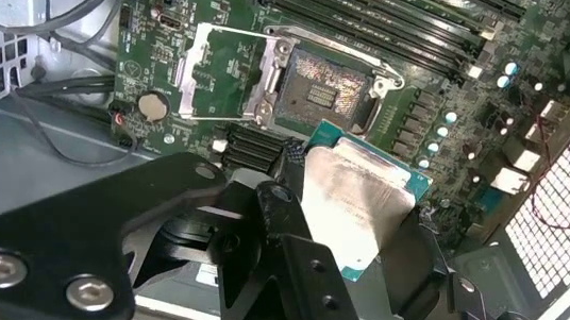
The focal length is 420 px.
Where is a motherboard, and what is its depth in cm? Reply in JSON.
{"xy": [435, 64], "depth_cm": 28.7}
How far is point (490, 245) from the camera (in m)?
0.331
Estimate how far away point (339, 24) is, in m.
0.274
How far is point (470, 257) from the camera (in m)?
0.320
